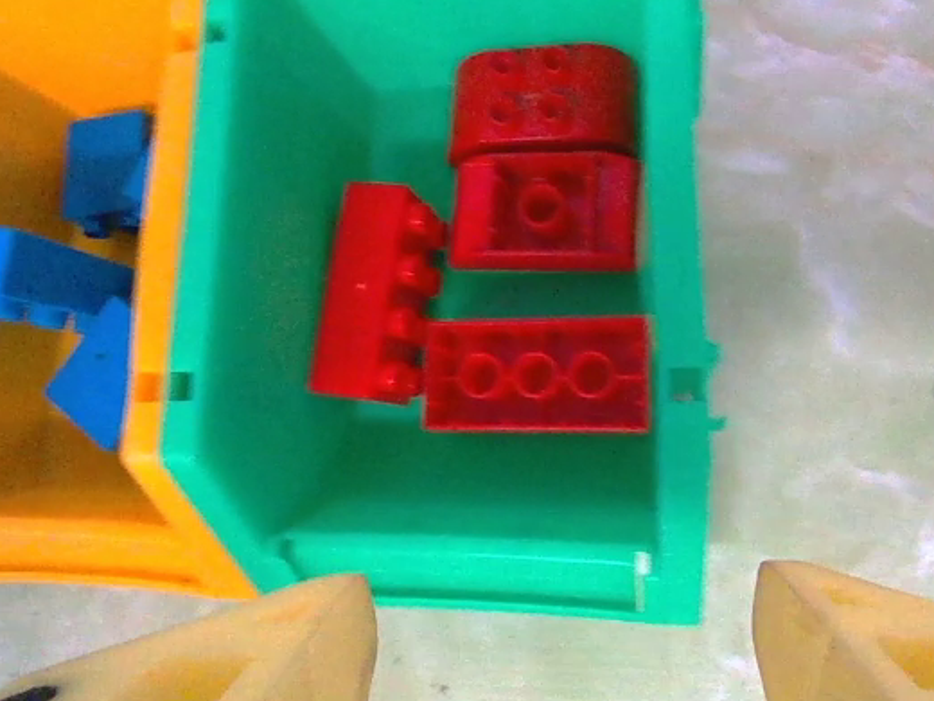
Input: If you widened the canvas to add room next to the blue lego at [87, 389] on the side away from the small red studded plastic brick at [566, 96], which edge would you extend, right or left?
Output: Left.
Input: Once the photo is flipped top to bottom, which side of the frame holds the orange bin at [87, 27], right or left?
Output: Left.
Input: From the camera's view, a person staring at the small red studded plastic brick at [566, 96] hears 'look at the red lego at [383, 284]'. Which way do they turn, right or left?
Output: Left.
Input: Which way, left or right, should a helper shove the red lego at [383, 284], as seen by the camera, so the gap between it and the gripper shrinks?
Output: Right.
